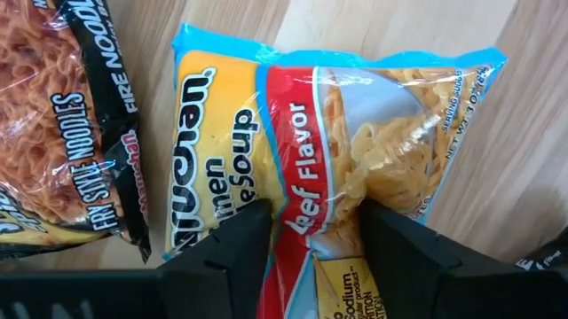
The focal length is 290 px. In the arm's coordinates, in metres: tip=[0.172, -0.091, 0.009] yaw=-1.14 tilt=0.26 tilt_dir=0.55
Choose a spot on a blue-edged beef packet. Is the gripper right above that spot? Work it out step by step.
Blue-edged beef packet: pixel (328, 133)
Going straight down, the gripper lands at: (312, 212)
Offset right in the image ≈ 0.004 m
Offset up in the image ≈ 0.029 m
Image right, in the arm's axes = (cos(yaw), sin(yaw)) = (cos(-1.14), sin(-1.14)) = (0.418, -0.909)
Image up, in the arm's axes = (-sin(yaw), cos(yaw)) = (0.909, 0.418)
Move = offset right · image right + offset up · image up = 0.004 · (0.418, -0.909) + 0.029 · (0.909, 0.418) = (0.028, 0.008) m
Goal = tip + move = (0.172, -0.091) + (0.028, 0.008) = (0.200, -0.083) m
Distance to move = √(0.028² + 0.008²) = 0.029 m
Lined up (within 0.02 m)? 0.029 ≥ 0.02, so no
